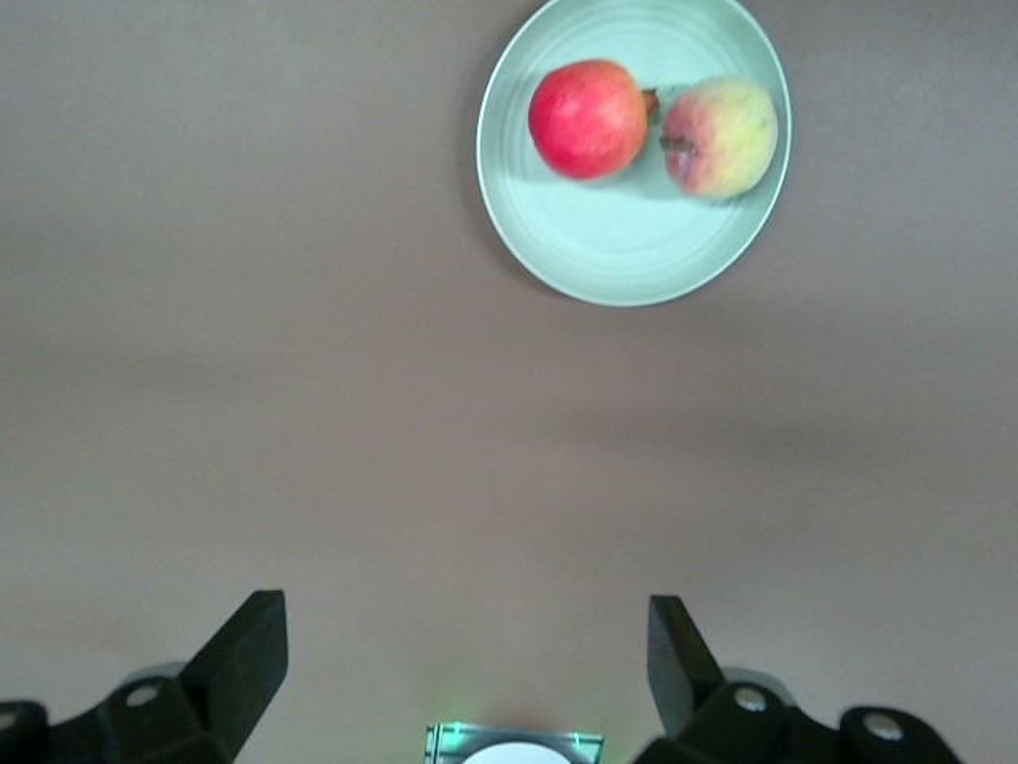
Query: In a vertically flipped version of this photo, is the peach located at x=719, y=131 on the right or left? Format: JSON
Result: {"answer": "right"}
Query: Which side of the image, right or left, is nearer to the peach? Format: JSON
Result: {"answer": "right"}
